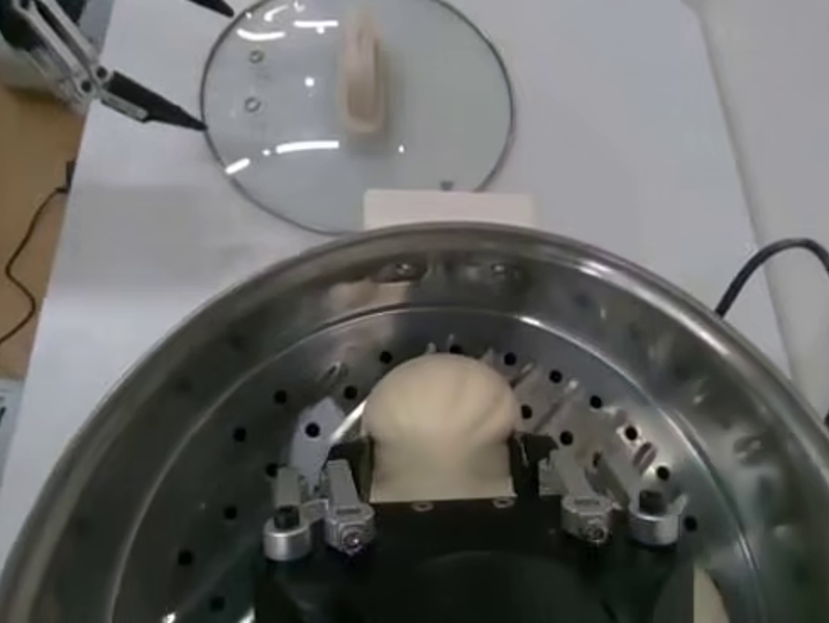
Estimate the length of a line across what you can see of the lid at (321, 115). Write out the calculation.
True size ≈ 27.5 cm
Edges: (203, 115), (513, 115)
Size in the image = 513 − 203 = 310 px
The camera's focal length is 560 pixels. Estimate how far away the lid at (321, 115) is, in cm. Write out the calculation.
Depth = focal length × true size ÷ size in the image = 560 × 27.5 ÷ 310 = 49.7 cm
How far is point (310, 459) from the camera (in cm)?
25.5
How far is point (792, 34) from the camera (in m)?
0.529
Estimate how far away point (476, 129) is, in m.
0.495
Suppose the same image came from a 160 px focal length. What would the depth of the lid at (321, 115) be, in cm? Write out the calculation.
Depth = focal length × true size ÷ size in the image = 160 × 27.5 ÷ 310 = 14.2 cm
